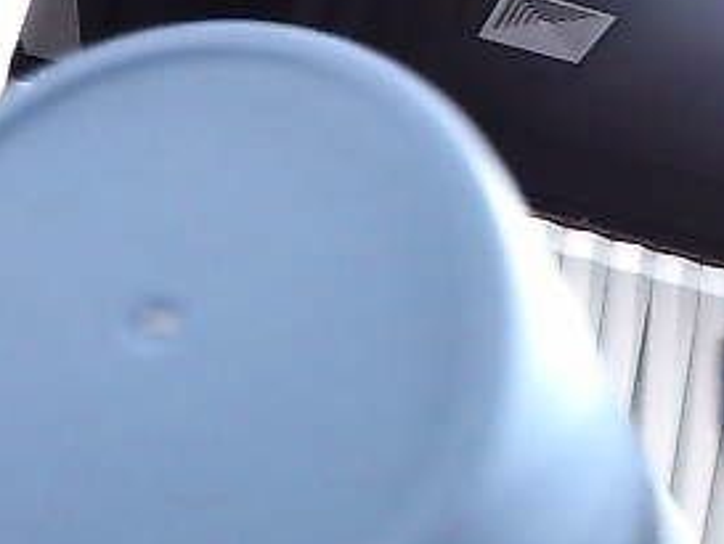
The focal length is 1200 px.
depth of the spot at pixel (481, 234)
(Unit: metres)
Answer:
0.085 metres.
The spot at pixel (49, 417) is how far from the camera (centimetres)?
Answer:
The depth is 8.5 centimetres.
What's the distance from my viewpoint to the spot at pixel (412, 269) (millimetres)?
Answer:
84 millimetres or so.
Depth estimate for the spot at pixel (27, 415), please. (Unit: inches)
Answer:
It's about 3.4 inches away.
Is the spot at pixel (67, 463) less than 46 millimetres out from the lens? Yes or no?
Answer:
No
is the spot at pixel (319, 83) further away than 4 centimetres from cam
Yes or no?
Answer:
Yes
